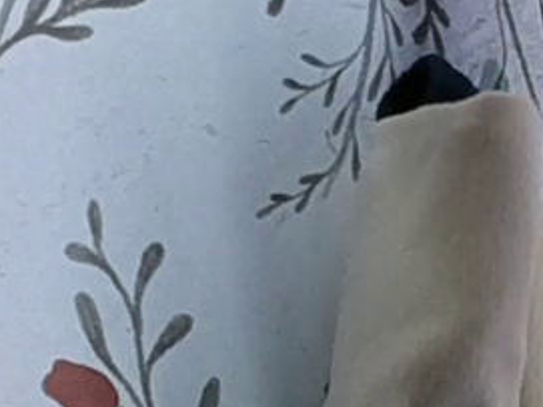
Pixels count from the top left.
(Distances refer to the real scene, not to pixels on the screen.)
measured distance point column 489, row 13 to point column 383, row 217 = 5 cm.
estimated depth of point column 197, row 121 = 10 cm.
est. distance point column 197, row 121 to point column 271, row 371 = 4 cm.
